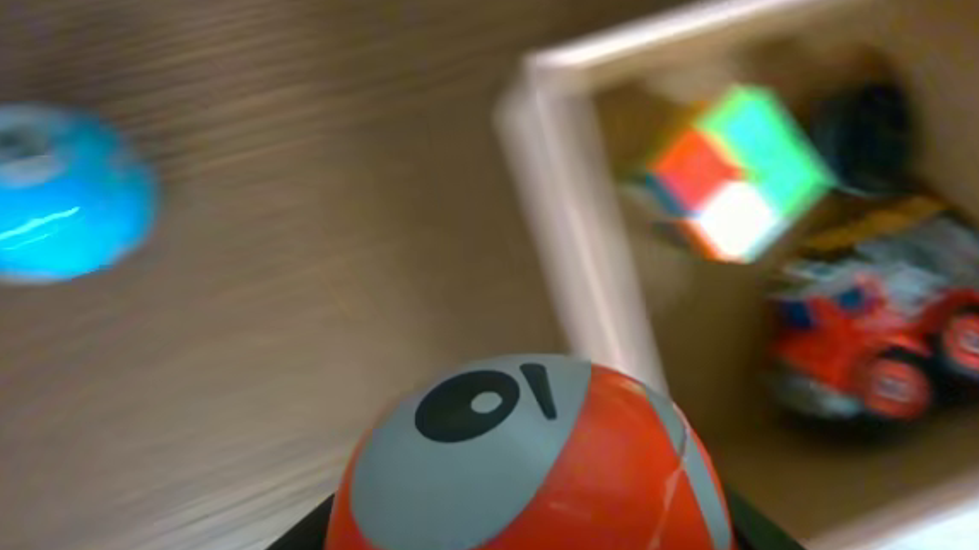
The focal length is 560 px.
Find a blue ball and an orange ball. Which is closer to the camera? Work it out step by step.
Blue ball: at (70, 180), depth ≈ 18.5 cm
Orange ball: at (530, 494), depth ≈ 5.8 cm
Comparison: 5.8 < 18.5
Closer to the camera: orange ball
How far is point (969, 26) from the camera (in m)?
0.215
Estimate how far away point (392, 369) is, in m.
0.260
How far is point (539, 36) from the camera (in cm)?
24.6
